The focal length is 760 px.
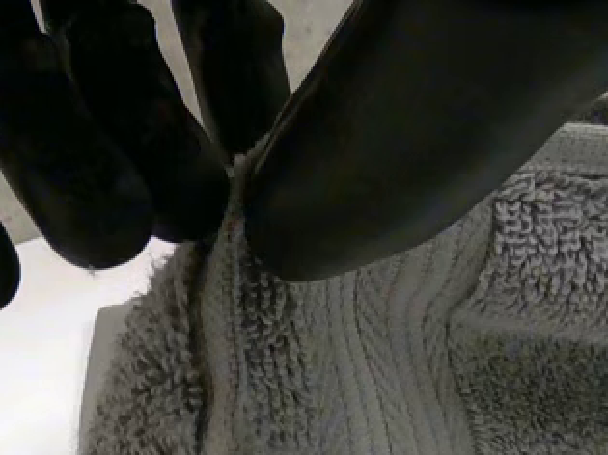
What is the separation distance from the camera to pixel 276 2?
0.69 meters

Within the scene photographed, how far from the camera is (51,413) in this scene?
1.147ft

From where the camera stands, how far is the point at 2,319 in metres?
0.47

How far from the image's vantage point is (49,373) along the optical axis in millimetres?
391
